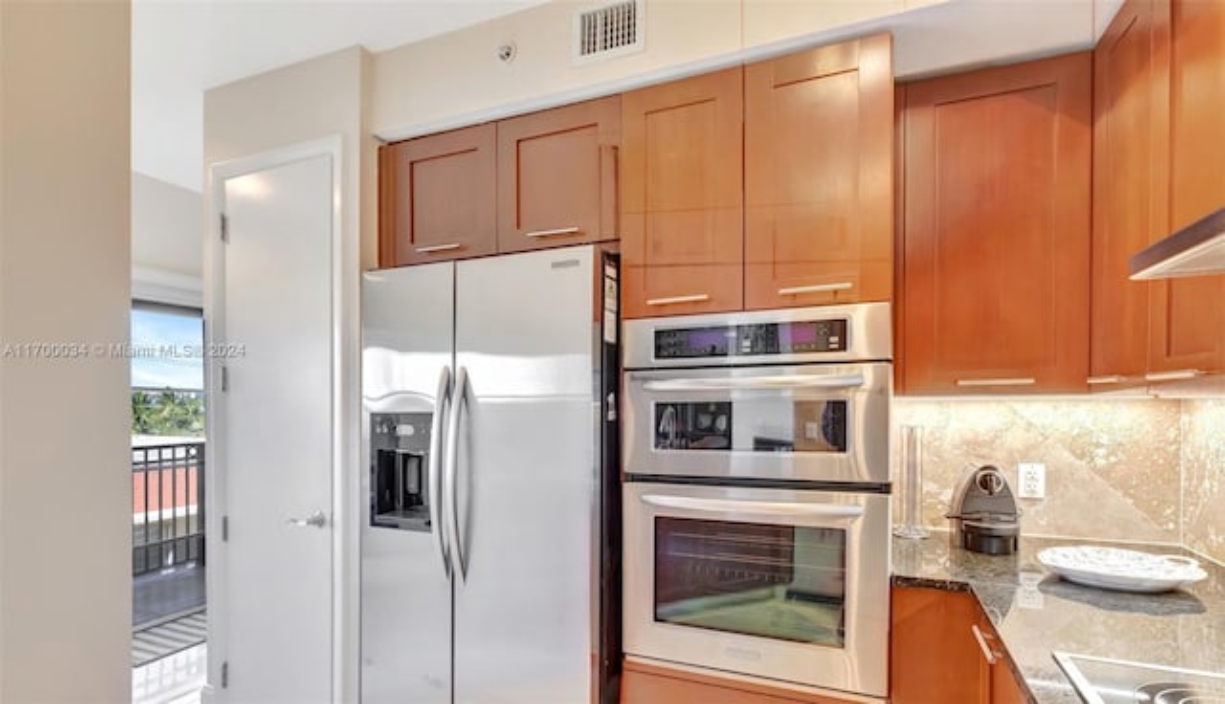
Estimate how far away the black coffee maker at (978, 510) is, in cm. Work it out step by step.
Opposite edges: (984, 465), (984, 554)
Real span ≈ 25.7 cm
Span in the image = 554 - 465 = 89 px
Focal length ≈ 610 px
Depth = focal length × real span / span in the image = 610 × 25.7 / 89 = 176.1 cm
